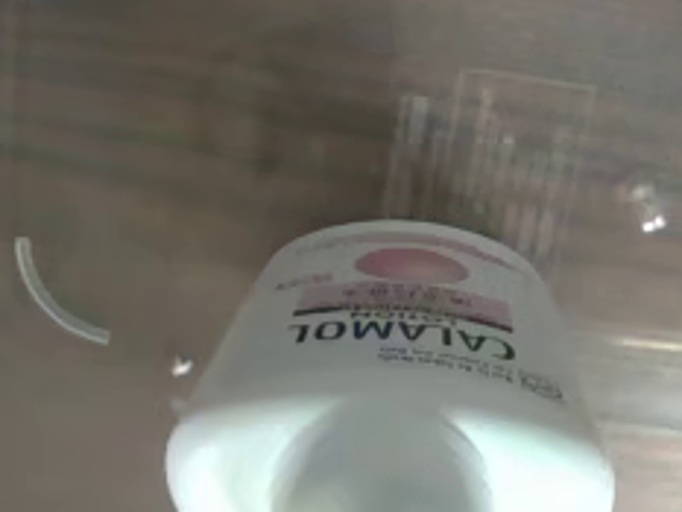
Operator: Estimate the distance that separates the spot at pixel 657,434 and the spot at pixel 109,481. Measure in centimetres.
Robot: 13.7 centimetres
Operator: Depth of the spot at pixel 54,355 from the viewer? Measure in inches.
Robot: 9.0 inches or so.
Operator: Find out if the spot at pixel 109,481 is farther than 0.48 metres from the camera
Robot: no
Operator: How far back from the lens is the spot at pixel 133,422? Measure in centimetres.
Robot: The spot at pixel 133,422 sits about 23.3 centimetres away.
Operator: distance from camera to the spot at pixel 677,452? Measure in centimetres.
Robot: Its depth is about 23.4 centimetres.
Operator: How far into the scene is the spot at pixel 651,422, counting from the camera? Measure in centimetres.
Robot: Looks like 23.1 centimetres.
